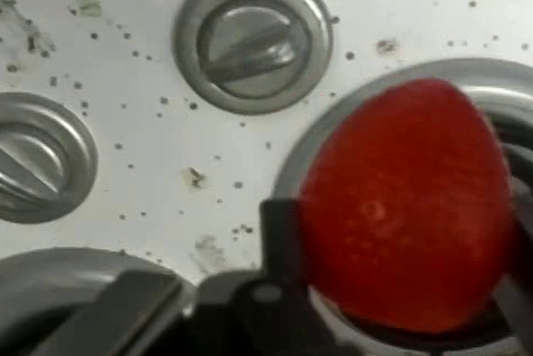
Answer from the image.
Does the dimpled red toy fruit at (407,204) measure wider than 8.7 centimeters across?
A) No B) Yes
A
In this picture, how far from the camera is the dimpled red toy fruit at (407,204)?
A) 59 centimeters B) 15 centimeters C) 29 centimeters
B
